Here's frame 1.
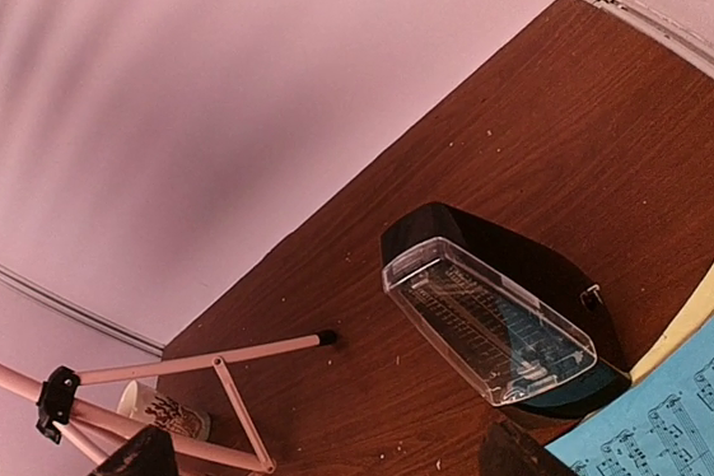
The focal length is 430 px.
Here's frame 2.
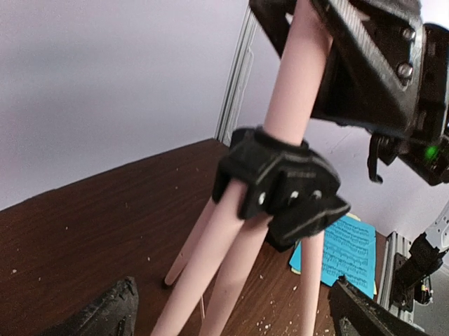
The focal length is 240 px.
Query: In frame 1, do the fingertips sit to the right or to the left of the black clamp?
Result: right
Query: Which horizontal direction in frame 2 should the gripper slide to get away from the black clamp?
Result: left
